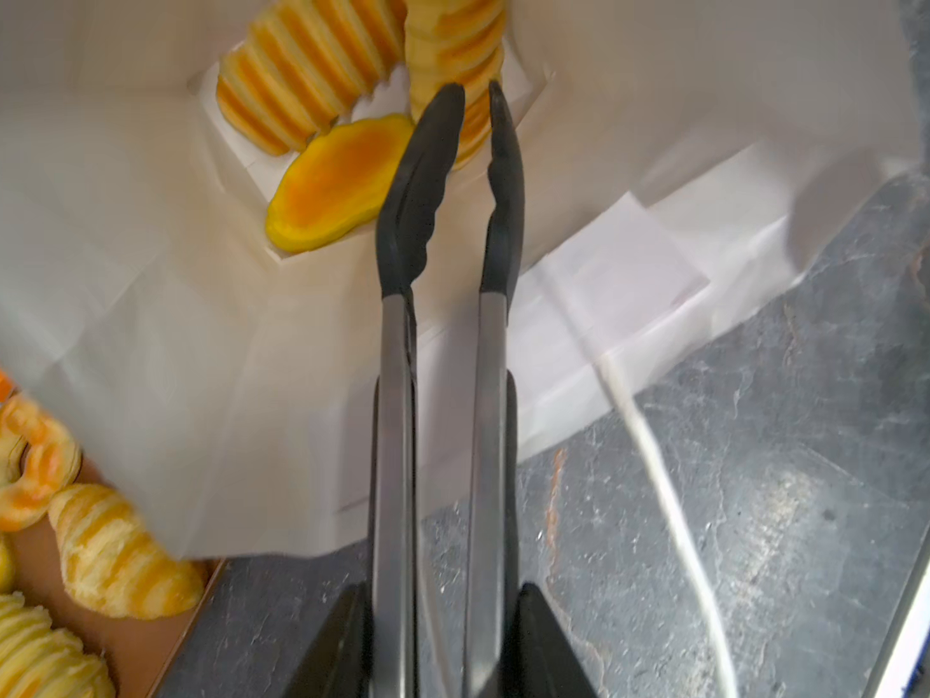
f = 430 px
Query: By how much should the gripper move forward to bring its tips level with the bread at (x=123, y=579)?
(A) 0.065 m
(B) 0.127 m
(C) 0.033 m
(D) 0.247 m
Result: B
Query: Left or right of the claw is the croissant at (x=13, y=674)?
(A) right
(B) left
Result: B
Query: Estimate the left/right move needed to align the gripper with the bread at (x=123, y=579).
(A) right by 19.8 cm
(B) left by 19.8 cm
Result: B
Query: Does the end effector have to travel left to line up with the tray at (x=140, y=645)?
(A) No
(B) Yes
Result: B
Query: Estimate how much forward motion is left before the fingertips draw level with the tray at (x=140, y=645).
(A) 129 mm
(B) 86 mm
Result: A
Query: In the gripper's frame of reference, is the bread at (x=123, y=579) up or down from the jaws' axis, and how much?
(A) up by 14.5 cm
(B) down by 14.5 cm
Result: B
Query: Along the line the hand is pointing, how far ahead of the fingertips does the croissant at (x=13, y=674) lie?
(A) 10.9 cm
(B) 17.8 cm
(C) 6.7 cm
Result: A
